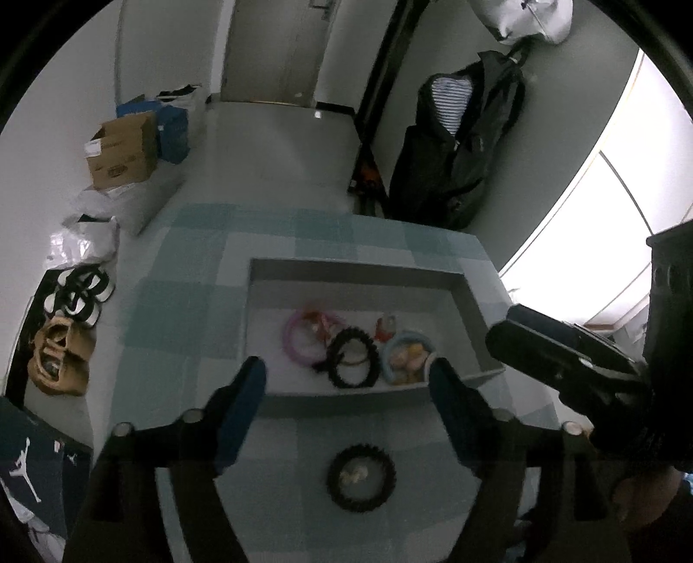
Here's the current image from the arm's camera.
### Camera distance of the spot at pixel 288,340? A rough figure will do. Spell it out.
Eight inches

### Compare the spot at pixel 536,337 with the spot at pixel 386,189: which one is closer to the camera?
The spot at pixel 536,337

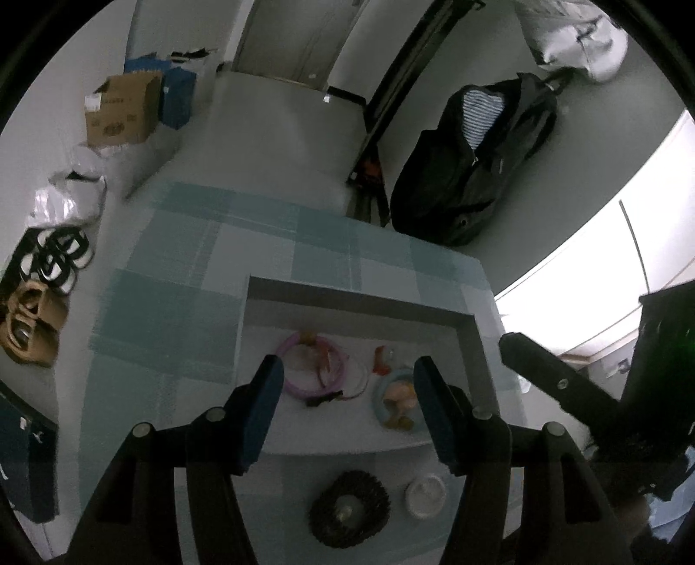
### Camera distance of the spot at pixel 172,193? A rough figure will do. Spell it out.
Nine inches

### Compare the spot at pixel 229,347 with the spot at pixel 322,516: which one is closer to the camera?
The spot at pixel 322,516

